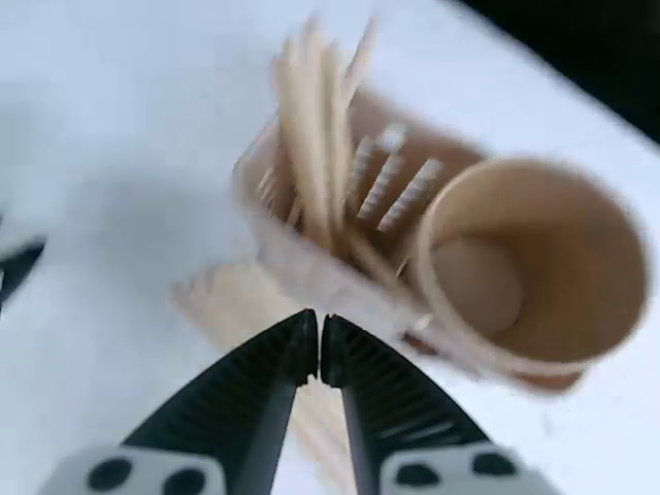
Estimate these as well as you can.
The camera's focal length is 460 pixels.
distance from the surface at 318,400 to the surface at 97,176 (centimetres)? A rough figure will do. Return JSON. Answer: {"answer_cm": 22}
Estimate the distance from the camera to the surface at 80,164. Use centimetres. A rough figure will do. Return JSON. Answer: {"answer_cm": 32}
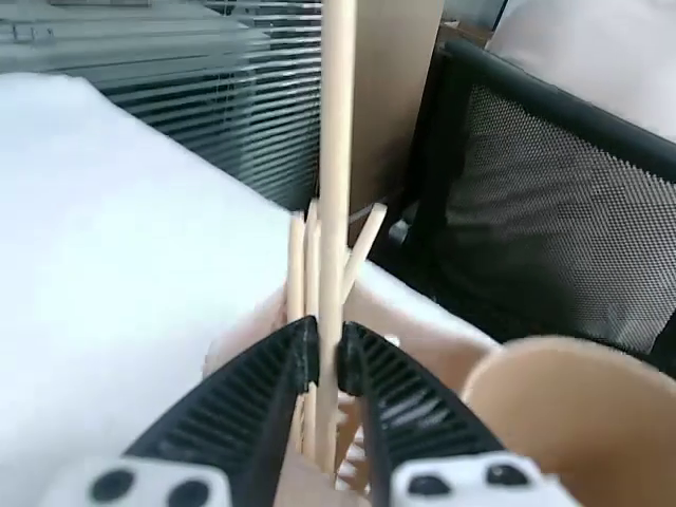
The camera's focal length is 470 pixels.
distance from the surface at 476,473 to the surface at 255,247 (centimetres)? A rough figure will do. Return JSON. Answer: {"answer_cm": 37}
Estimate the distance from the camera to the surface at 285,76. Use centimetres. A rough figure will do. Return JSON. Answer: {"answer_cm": 104}
